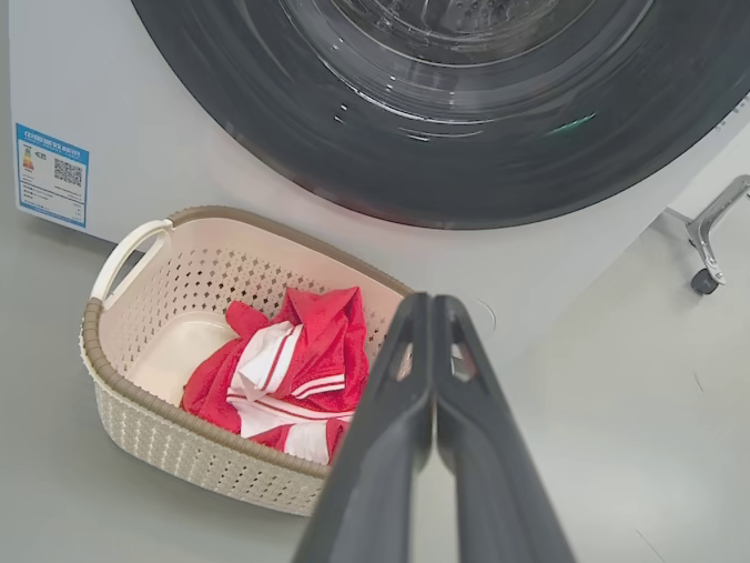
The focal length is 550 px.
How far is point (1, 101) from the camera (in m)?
0.643
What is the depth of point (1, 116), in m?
0.628
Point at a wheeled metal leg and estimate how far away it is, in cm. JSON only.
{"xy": [706, 279], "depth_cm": 111.3}
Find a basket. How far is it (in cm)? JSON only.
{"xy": [223, 257], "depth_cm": 51.3}
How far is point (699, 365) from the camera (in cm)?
94.1
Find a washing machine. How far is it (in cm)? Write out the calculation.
Pixel: (409, 38)
Edges: (11, 94), (748, 94)
Size in the image = 748 − 11 = 737 px
Physical size ≈ 56.4 cm
Depth = focal length × physical size ÷ size in the image = 550 × 56.4 ÷ 737 = 42.1 cm
